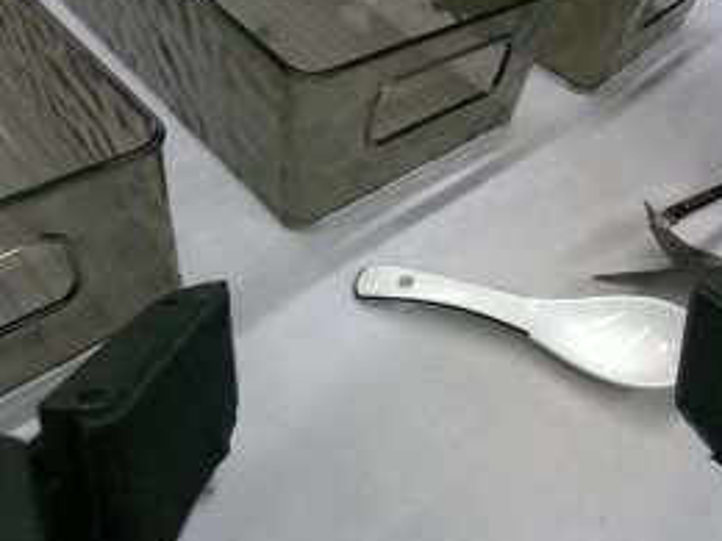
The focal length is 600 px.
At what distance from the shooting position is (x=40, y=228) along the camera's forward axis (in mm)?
161

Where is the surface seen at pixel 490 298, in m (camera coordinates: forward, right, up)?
(0.230, 0.050, -0.011)

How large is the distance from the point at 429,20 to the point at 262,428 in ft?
0.824

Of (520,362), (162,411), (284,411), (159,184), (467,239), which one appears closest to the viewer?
(162,411)

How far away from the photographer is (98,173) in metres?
0.161

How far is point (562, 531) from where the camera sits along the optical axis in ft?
0.620

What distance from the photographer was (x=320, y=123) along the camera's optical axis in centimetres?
21.6

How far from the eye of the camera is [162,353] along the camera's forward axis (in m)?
0.077

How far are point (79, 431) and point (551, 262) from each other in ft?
0.750

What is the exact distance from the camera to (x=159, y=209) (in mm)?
187

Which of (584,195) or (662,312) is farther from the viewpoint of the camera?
(584,195)

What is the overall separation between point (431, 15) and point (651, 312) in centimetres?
20.8

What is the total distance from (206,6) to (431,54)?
0.271ft

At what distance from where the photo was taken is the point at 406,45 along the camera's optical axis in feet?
0.704

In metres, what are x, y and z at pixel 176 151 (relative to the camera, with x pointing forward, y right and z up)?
(0.278, -0.082, 0.054)

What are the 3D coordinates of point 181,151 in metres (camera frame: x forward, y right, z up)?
(0.279, -0.080, 0.054)

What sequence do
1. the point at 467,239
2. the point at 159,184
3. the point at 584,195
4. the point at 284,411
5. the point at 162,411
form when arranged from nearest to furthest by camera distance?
the point at 162,411
the point at 159,184
the point at 284,411
the point at 467,239
the point at 584,195

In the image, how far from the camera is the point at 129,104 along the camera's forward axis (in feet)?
0.593

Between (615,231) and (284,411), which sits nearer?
(284,411)

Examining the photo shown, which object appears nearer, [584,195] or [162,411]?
[162,411]

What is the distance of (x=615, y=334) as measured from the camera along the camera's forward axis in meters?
0.231

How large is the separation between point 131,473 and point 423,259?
0.197 meters

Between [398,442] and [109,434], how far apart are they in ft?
0.491
